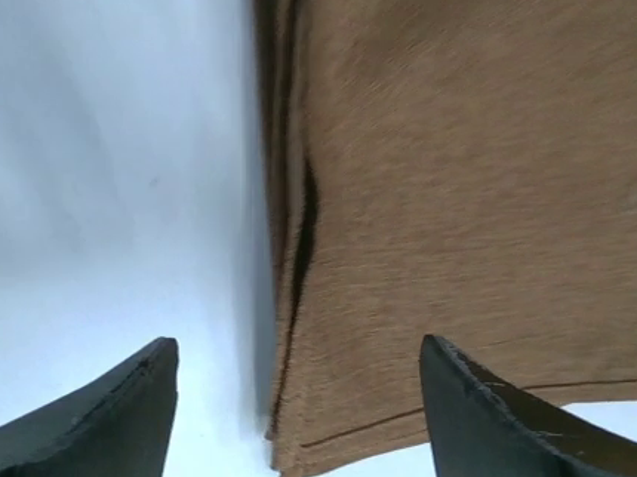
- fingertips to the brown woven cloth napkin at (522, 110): 112 millimetres
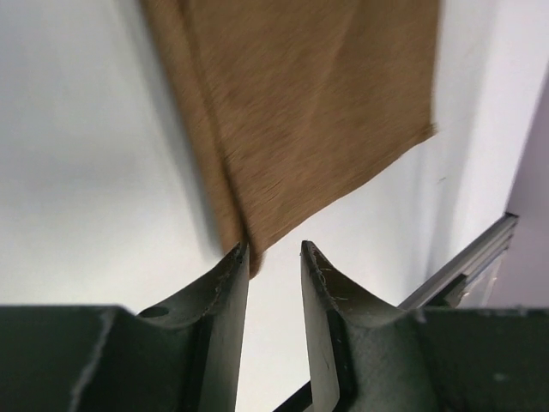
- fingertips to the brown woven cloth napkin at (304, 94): 107 millimetres
